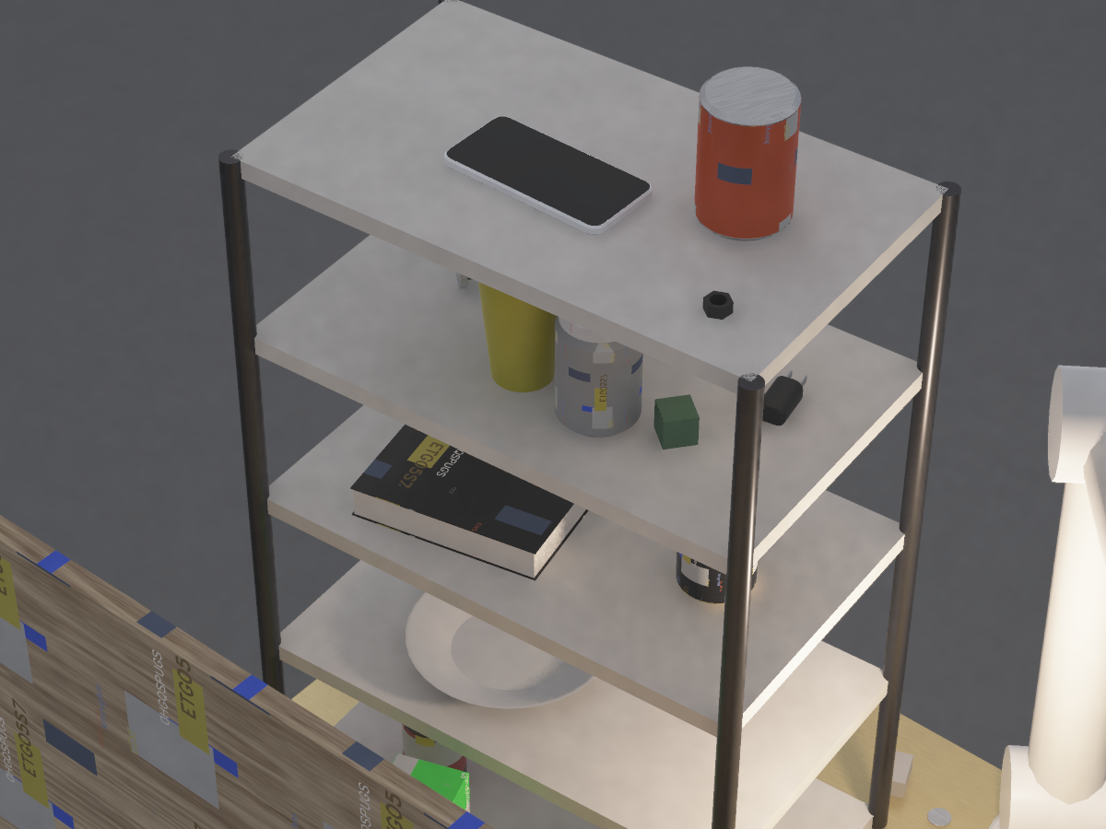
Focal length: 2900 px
<question>What's the distance between the coin at (939, 817) and the phone at (548, 175), in feet?</question>
<answer>I'd say 2.6 feet.</answer>
<question>Depth-wise, how much farther is pixel (334, 421) than the phone at (548, 175), in feet?</question>
<answer>About 6.8 feet.</answer>
<question>Please tell me the depth of the cube at (676, 422) as seen from the camera. Answer in feet.</question>
<answer>Roughly 7.3 feet.</answer>
<question>which of pixel (810, 692) and the nut at (718, 305) does the camera see from farther away</question>
<answer>pixel (810, 692)</answer>
<question>How much more distant than pixel (653, 428) is the coin at (939, 817), in feet?</question>
<answer>By about 1.3 feet.</answer>
<question>Tell me the distance from the viewpoint to pixel (5, 313). Answer in feet.</question>
<answer>That's 14.6 feet.</answer>
